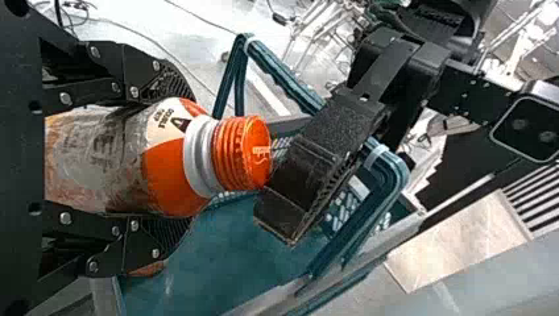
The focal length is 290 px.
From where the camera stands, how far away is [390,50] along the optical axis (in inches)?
6.53

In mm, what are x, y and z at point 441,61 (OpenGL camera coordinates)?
(94, 57, -170)

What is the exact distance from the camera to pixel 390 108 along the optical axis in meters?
0.189

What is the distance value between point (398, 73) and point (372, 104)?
37mm

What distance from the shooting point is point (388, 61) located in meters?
0.163

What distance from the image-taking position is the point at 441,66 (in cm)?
17.0

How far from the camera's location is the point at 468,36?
23.4 cm

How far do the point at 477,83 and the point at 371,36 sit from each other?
0.092 metres

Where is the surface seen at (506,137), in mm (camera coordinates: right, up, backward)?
(164, 14, -209)

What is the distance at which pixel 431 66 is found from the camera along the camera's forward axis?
167 mm

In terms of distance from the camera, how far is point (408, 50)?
166 millimetres

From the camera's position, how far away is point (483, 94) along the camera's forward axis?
20.8cm

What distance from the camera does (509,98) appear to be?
0.199 metres

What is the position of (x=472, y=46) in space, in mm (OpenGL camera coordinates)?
(153, 89, -230)
